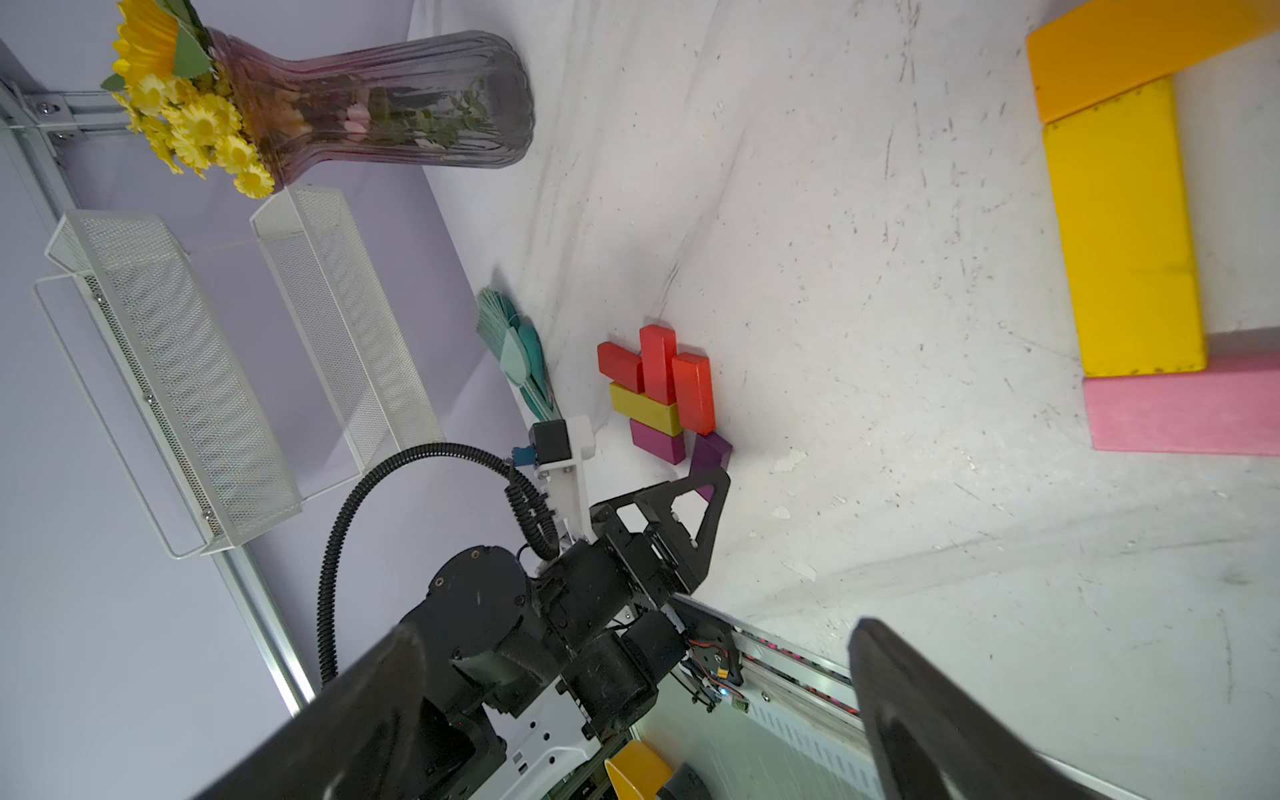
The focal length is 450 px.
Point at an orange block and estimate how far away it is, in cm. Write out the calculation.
Pixel: (691, 368)
Endpoints: (689, 353), (699, 433)
Span in pixels = sqrt((699 - 689)^2 + (433 - 353)^2) = 81 px
True span ≈ 6.3 cm
Distance from the camera = focal length * true span / span in pixels = 450 * 6.3 / 81 = 35.0 cm
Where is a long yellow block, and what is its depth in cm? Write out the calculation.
Pixel: (1113, 145)
Endpoints: (1106, 101), (1142, 373)
Span in pixels = sqrt((1142 - 1106)^2 + (373 - 101)^2) = 274 px
True span ≈ 8.9 cm
Distance from the camera = focal length * true span / span in pixels = 450 * 8.9 / 274 = 14.6 cm
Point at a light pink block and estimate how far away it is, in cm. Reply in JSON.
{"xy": [1135, 426], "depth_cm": 16.9}
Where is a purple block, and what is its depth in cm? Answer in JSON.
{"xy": [651, 440], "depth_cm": 42.8}
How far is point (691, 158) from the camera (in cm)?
29.8
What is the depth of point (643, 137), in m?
0.323
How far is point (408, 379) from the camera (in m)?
0.571
